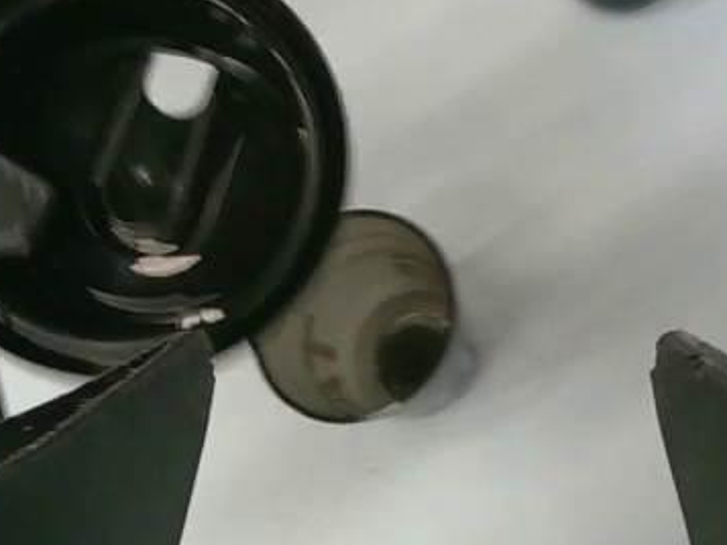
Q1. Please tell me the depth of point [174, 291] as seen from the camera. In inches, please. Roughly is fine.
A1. 7 in

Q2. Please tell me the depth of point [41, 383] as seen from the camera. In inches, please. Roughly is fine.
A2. 19 in

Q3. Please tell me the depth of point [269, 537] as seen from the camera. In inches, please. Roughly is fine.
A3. 16 in

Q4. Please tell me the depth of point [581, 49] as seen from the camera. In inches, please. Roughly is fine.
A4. 17 in

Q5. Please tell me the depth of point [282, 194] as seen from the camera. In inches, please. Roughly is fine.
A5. 7 in

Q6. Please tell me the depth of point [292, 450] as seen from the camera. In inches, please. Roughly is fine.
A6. 16 in

